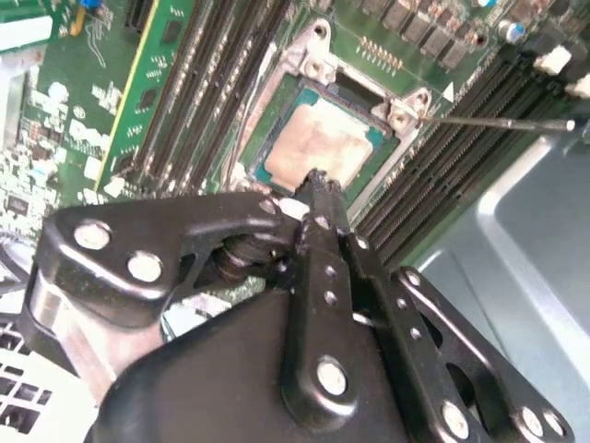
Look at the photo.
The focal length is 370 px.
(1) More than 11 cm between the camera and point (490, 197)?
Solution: Yep.
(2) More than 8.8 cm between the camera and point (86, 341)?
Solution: Nope.
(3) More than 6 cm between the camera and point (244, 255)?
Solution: Yep.
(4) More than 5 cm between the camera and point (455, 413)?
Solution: Yep.
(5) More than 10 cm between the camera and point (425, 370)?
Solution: Nope.
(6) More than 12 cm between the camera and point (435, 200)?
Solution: Yep.
